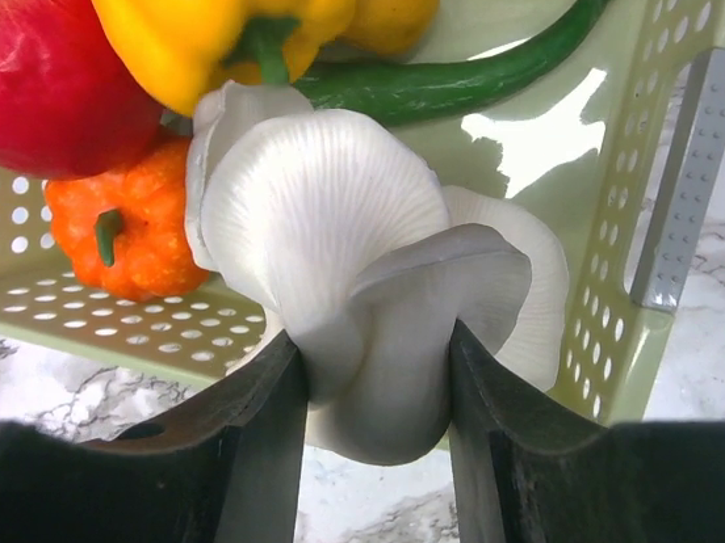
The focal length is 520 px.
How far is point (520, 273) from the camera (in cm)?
13.7
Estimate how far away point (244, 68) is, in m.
0.163
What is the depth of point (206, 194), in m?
0.124
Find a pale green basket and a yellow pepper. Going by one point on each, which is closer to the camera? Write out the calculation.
Pale green basket: at (569, 148), depth ≈ 23.4 cm
Yellow pepper: at (195, 17), depth ≈ 13.8 cm
Compare the depths: 13.8 < 23.4
Answer: yellow pepper
